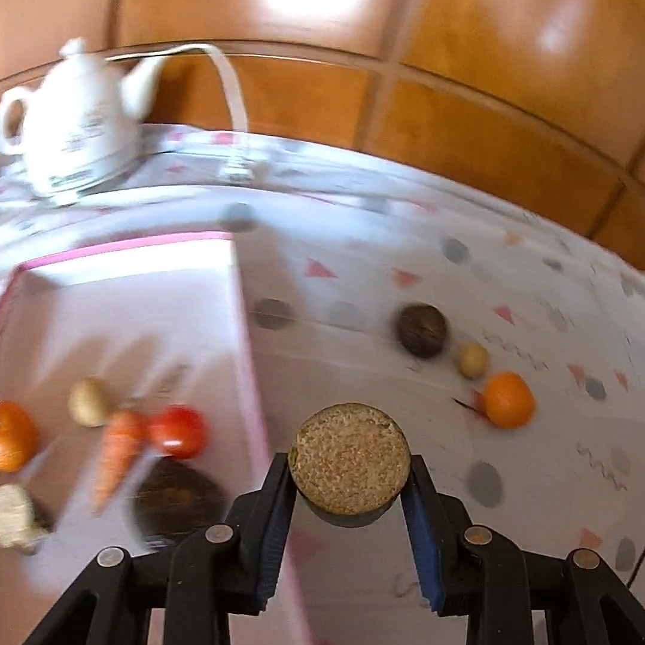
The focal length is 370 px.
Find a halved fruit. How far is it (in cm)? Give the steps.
Location: (348, 465)
Opposite edges: (301, 494), (402, 431)
Size in the image = √((402 - 301)² + (494 - 431)²) = 119 px
Actual size ≈ 3.5 cm
Distance from the camera = focal length · actual size / size in the image = 370 · 3.5 / 119 = 10.9 cm
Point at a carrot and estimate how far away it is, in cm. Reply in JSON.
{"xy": [118, 456], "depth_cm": 15.6}
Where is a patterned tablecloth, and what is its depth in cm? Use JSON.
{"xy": [559, 489], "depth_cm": 22.4}
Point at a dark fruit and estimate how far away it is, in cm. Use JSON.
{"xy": [423, 329], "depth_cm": 25.7}
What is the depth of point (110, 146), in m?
0.29
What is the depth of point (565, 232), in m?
0.46
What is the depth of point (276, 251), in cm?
29.6
